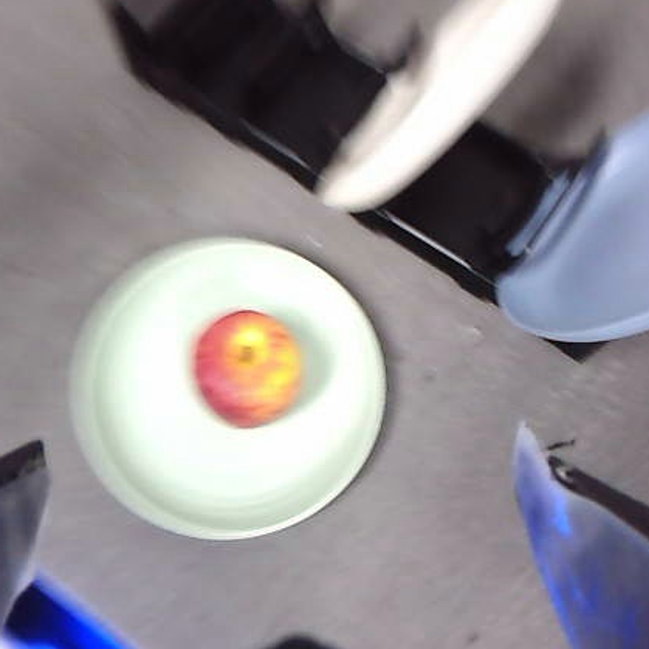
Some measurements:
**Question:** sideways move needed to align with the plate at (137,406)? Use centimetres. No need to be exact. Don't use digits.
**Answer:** left by ten centimetres

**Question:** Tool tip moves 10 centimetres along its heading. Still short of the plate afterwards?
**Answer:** yes

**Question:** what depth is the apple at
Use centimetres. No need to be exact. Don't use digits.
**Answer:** forty-one centimetres

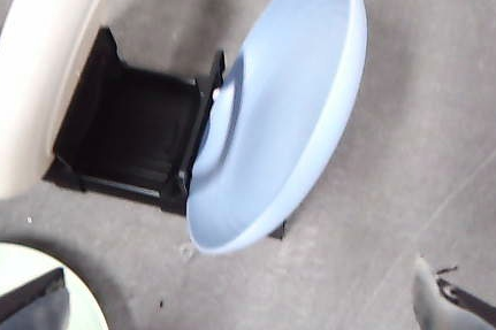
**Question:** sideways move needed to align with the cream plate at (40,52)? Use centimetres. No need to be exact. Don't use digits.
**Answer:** left by ten centimetres

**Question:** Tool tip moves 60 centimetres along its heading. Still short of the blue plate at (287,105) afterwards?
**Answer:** no

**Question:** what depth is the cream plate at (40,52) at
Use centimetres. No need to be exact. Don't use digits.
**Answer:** twenty-six centimetres

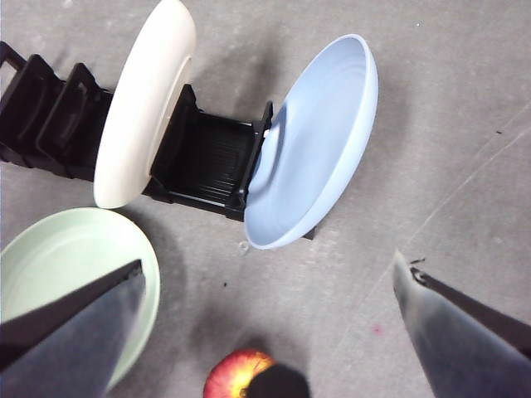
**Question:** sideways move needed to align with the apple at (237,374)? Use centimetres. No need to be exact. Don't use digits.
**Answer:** left by three centimetres

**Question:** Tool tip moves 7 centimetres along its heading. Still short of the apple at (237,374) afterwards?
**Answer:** yes

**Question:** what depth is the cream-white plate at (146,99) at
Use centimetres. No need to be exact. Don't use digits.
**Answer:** twenty-seven centimetres

